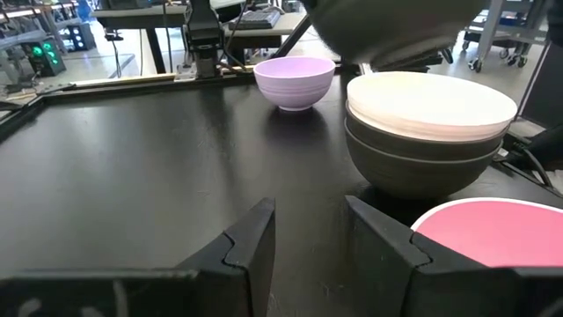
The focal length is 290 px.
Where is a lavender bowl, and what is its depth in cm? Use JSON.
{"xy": [294, 78], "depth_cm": 46.5}
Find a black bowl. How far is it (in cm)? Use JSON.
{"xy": [413, 179], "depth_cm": 25.1}
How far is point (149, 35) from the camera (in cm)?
176.7
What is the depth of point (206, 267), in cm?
5.7
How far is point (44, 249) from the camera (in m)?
0.270
